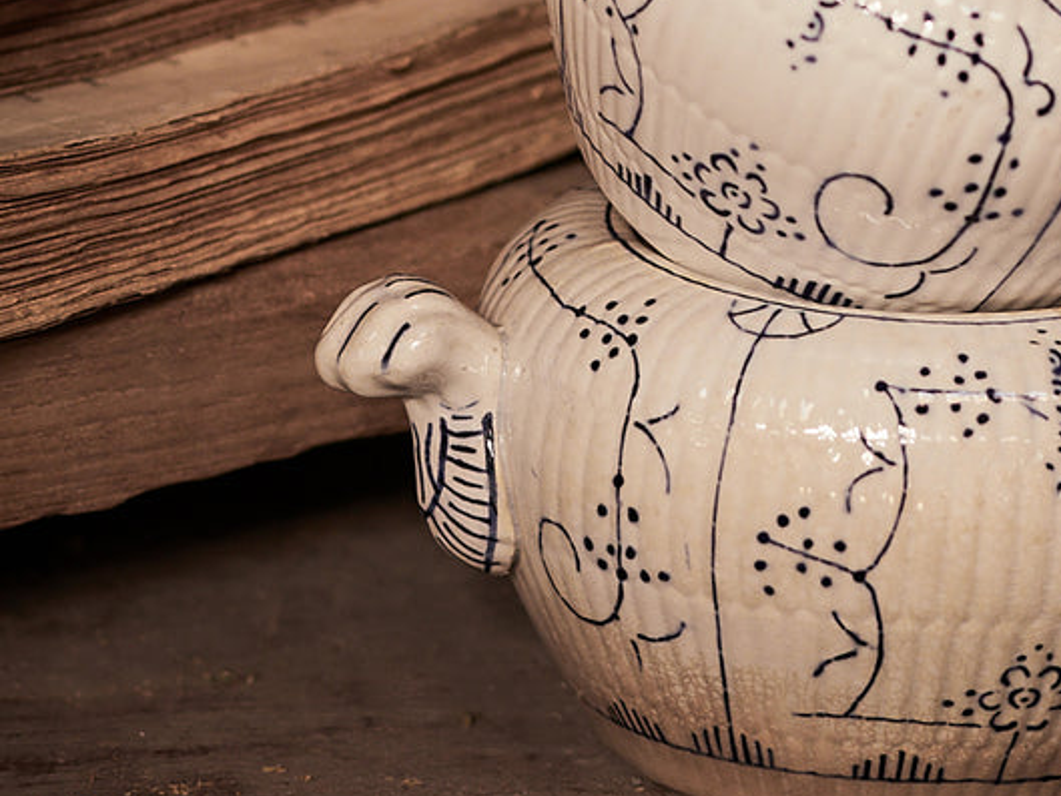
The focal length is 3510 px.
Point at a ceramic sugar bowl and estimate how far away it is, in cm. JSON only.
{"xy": [887, 510], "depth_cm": 44.4}
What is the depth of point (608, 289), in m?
0.464
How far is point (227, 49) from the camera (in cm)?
52.5
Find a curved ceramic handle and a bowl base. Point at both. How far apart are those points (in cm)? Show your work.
Curved ceramic handle: pixel (436, 404), depth ≈ 46.8 cm
Bowl base: pixel (879, 788), depth ≈ 46.6 cm
Difference across the image ≈ 7.8 cm
Depth difference = 46.8 - 46.6 = 0.2 cm
Total distance = sqrt(difference across the image^2 + depth difference^2) = sqrt(7.8^2 + 0.2^2) = 7.8 cm
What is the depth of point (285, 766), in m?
0.486
